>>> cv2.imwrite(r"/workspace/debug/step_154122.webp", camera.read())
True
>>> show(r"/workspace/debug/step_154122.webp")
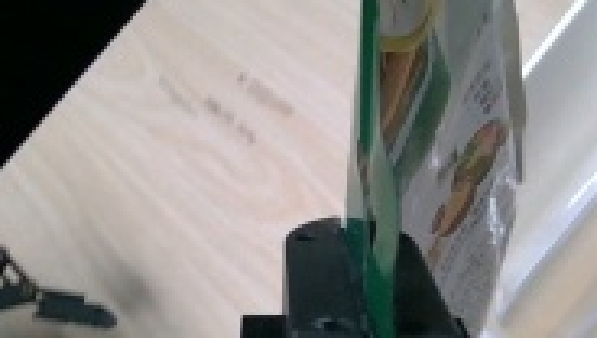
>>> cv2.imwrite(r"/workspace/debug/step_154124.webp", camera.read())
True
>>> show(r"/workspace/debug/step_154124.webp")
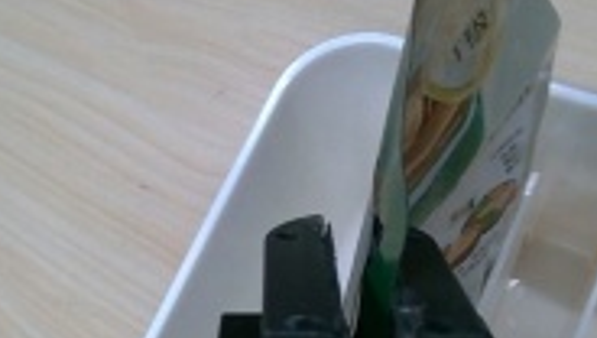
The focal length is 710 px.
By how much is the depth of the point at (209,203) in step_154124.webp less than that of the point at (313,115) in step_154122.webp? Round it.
11 centimeters
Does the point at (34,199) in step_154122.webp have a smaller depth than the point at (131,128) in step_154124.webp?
no
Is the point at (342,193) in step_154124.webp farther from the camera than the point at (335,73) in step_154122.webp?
no
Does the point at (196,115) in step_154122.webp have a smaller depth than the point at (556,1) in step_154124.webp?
no
